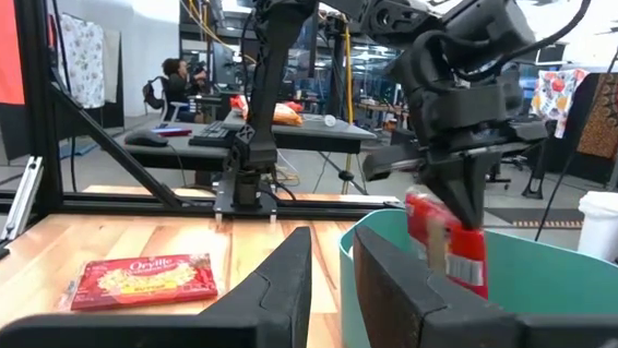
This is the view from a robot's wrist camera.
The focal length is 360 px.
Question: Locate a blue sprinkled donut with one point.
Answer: I can't answer that: there isn't a blue sprinkled donut in the photo.

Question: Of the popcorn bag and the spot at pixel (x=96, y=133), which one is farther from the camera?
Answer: the spot at pixel (x=96, y=133)

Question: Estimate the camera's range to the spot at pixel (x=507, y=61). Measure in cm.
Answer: roughly 33.5 cm

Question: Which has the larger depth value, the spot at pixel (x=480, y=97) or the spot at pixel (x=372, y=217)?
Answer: the spot at pixel (x=372, y=217)

